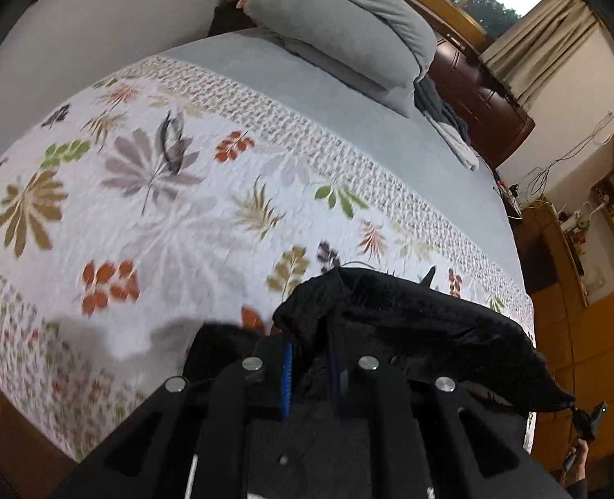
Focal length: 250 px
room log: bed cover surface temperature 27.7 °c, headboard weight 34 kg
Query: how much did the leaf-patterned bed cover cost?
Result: i can't tell its price from the photo.
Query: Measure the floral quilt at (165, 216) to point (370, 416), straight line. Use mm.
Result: 325 mm
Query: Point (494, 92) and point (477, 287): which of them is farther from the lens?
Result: point (494, 92)
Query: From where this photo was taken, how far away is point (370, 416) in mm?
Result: 59 mm
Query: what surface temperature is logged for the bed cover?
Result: 27.7 °c
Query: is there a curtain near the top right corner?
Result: yes, there's a curtain there
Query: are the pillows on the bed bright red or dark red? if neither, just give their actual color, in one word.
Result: grey
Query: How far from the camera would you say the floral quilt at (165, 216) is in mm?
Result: 293 mm
